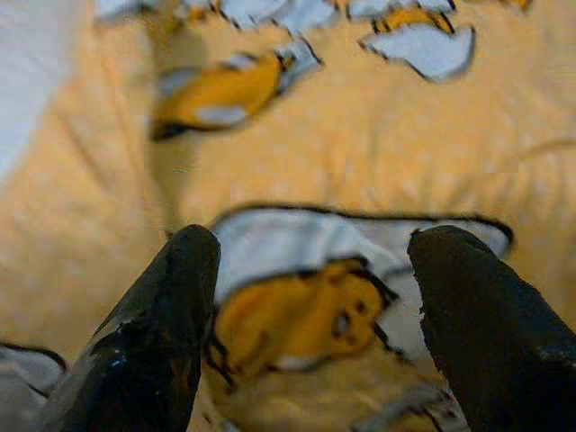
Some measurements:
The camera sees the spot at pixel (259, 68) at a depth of 350 millimeters.
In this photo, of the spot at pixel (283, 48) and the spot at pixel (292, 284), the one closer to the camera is the spot at pixel (292, 284).
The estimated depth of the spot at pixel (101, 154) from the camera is 238 millimeters.
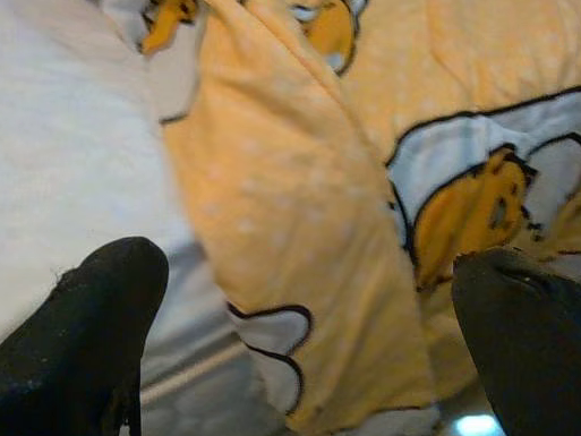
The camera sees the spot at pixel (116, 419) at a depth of 75 millimeters.
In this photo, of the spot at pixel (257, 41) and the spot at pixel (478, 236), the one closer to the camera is the spot at pixel (257, 41).
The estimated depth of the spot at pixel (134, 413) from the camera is 85 millimeters.
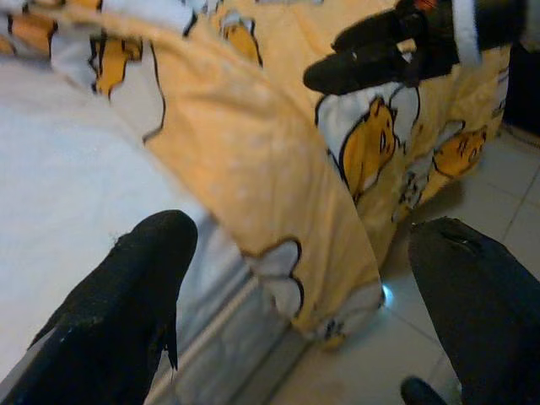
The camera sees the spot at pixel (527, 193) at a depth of 1048 millimeters.
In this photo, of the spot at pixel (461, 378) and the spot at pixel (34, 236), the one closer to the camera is the spot at pixel (461, 378).
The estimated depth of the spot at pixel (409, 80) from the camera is 232 millimeters.
